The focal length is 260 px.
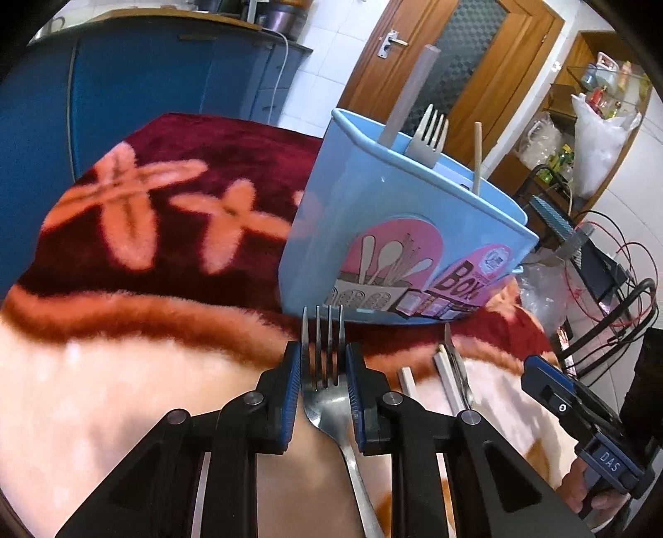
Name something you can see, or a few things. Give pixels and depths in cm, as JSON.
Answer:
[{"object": "fork", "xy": [327, 397], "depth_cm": 11.6}, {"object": "box", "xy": [373, 231], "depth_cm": 10.6}, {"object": "fuzzy blanket", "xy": [124, 331], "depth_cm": 9.7}]

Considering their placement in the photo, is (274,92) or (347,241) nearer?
(347,241)

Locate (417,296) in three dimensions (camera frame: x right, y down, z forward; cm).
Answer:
(5.5, 0.8, 14.9)

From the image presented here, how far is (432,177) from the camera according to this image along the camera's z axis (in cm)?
8.6

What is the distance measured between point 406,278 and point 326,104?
4.693ft

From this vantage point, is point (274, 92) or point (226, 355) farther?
point (274, 92)

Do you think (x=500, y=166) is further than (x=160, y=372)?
Yes

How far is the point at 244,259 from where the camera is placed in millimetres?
160

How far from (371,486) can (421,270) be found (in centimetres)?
11.6

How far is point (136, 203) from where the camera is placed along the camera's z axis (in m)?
0.148

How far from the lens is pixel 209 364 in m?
0.109

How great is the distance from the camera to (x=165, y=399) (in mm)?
90

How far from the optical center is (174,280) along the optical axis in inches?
5.17

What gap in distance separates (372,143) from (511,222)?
0.090 meters

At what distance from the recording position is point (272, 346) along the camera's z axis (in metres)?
0.129

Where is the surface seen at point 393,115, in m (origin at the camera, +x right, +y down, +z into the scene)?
(0.022, -0.056, 0.070)

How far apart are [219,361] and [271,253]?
0.085m

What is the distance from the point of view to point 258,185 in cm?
21.7
